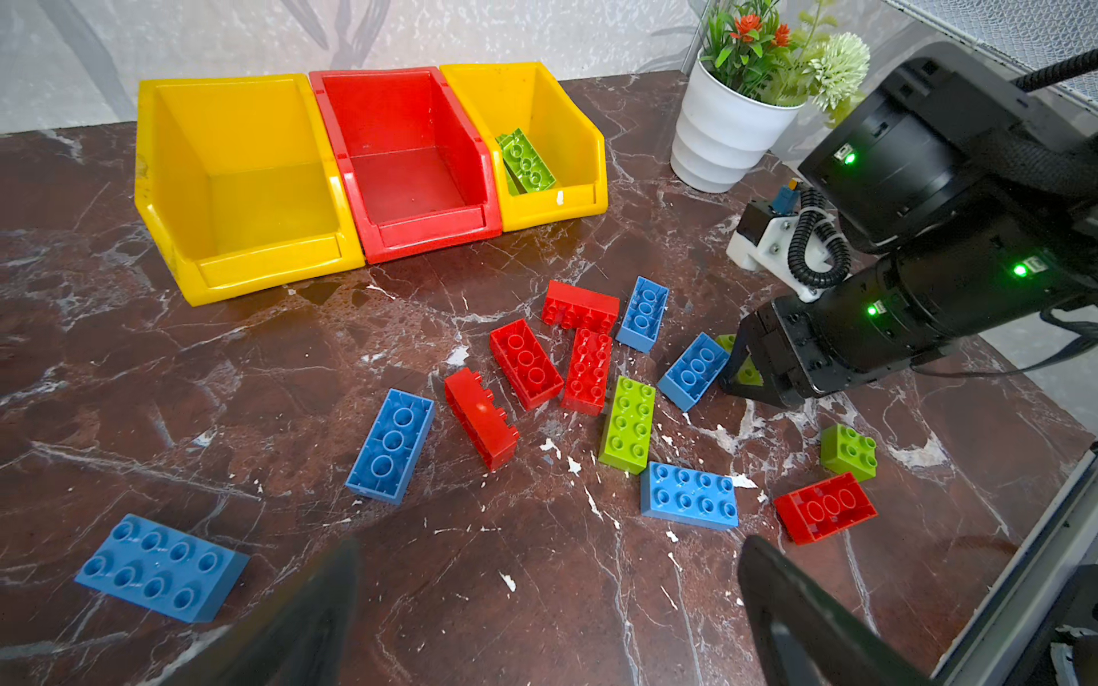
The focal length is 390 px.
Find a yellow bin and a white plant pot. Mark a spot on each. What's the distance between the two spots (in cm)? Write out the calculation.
Yellow bin: pixel (238, 194), depth ≈ 36.1 cm
White plant pot: pixel (729, 127), depth ≈ 42.3 cm
Difference across the image ≈ 50.0 cm
Depth difference = 42.3 − 36.1 = 6.2 cm
Total distance = √(difference across the image² + depth difference²) = √(50.0² + 6.2²) = 50.4 cm
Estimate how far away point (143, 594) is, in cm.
19.3
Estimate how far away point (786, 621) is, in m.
0.076
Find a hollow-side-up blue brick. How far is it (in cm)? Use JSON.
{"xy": [699, 365], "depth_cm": 32.7}
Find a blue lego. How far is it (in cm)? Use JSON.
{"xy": [158, 567], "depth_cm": 20.1}
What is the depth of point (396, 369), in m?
0.302
